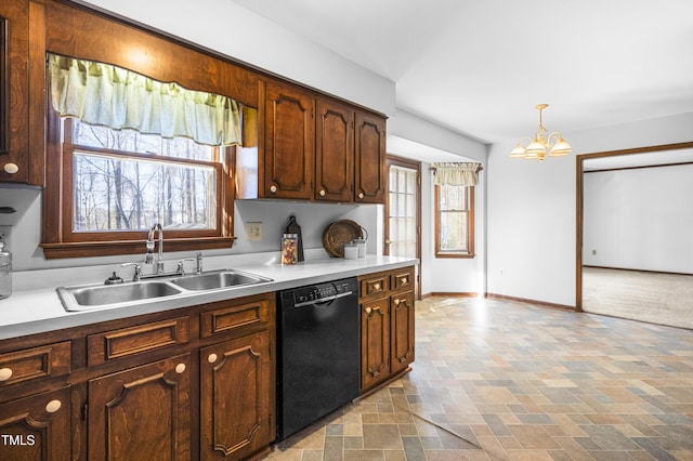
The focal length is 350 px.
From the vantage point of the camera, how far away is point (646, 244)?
781 cm

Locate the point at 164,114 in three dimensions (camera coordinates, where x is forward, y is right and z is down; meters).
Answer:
(1.96, -1.02, -0.65)

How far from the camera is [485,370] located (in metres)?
2.93

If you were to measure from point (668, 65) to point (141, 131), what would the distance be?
3874 mm

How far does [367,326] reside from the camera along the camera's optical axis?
7.92 ft

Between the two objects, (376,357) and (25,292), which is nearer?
(25,292)

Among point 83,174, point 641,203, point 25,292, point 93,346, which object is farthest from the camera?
point 641,203

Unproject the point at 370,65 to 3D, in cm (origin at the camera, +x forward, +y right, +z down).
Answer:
(281, 20, -132)

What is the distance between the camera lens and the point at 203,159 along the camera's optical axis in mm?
2346

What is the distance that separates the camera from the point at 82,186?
1.88 m

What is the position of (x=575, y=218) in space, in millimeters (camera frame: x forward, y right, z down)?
(4789, 3136, -170)

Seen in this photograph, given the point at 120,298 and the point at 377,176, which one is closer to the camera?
the point at 120,298

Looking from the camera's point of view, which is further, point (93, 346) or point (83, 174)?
point (83, 174)

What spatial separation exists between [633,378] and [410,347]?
1.78 m

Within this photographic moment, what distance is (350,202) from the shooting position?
2.81 meters

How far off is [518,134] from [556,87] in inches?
70.0

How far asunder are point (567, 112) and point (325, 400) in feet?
13.1

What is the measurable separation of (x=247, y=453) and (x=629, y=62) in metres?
3.78

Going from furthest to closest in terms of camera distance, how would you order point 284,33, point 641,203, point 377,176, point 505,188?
point 641,203 > point 505,188 > point 377,176 > point 284,33

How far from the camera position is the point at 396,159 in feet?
15.9

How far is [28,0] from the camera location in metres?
1.41

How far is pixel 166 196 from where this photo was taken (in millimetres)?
2201

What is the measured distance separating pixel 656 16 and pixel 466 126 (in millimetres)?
2464
